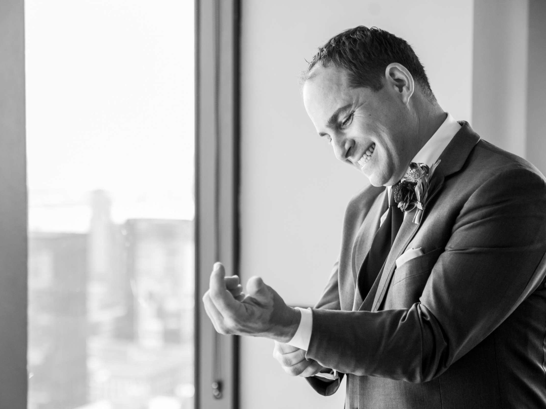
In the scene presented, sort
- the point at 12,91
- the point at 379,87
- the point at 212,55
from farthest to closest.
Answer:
the point at 212,55 → the point at 12,91 → the point at 379,87

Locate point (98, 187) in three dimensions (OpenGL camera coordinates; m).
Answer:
(-0.70, 0.07, -2.15)

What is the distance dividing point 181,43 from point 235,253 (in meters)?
0.94

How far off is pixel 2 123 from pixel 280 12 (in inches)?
47.6

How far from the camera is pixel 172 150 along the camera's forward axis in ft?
7.62

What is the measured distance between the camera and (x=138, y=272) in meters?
2.30

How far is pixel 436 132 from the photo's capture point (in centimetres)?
125

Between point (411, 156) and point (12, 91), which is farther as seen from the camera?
point (12, 91)

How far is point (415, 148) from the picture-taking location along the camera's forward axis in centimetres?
127

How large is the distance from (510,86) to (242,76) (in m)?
1.16

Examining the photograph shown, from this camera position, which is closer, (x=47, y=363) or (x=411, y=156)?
(x=411, y=156)

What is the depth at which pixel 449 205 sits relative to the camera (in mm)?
1104

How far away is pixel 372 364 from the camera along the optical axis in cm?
96

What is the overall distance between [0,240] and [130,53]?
1.00 metres

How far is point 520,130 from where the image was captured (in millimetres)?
2374

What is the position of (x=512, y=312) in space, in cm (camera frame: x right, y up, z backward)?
(46, -21, -104)

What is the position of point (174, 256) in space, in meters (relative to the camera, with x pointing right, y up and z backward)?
(-0.43, -0.23, -2.35)

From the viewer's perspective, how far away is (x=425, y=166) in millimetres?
1201

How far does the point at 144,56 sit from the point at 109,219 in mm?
699

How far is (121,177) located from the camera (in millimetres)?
2219

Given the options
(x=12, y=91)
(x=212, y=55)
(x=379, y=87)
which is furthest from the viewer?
(x=212, y=55)

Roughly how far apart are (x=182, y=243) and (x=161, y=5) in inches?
40.2

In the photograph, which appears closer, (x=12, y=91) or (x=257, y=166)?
(x=12, y=91)
